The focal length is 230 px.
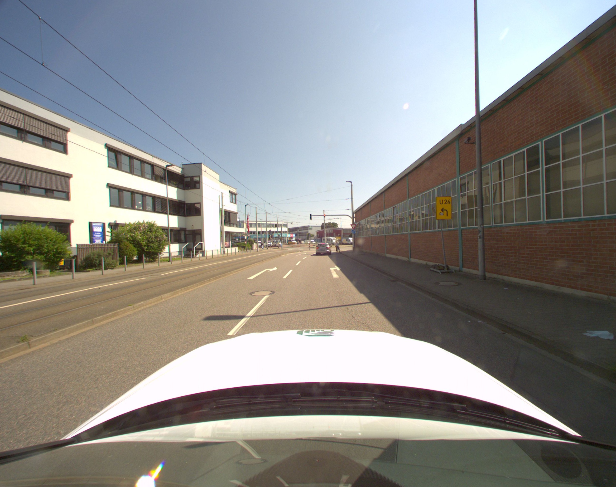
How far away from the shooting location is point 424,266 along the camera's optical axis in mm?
11215

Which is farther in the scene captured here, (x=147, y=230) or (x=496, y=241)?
(x=147, y=230)

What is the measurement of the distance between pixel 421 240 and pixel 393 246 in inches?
183

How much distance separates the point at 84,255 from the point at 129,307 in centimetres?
1440

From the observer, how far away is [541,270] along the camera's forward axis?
5794 mm

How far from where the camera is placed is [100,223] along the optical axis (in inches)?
773

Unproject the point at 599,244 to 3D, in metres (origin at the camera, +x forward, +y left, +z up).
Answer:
(4.57, -5.70, -0.04)

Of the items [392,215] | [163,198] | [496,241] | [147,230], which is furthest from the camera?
[163,198]

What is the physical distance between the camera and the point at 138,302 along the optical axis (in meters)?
5.97

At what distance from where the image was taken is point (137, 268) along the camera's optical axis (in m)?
15.9

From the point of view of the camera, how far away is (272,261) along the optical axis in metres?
19.3

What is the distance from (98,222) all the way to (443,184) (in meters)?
25.6

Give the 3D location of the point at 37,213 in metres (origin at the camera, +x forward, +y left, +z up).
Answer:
(15.59, 18.61, 1.92)

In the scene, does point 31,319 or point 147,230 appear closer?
point 31,319

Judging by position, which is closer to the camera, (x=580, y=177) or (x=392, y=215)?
(x=580, y=177)

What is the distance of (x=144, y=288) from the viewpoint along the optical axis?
26.0 feet

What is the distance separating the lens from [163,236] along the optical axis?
21.0m

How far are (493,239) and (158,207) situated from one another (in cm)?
3506

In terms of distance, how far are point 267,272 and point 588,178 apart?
11.3m

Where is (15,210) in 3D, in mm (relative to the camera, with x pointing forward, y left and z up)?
(14572, 18774, 1966)

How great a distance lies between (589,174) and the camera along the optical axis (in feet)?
16.3

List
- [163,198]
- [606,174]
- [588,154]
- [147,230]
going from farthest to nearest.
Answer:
[163,198]
[147,230]
[588,154]
[606,174]

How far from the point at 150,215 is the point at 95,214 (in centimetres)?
562
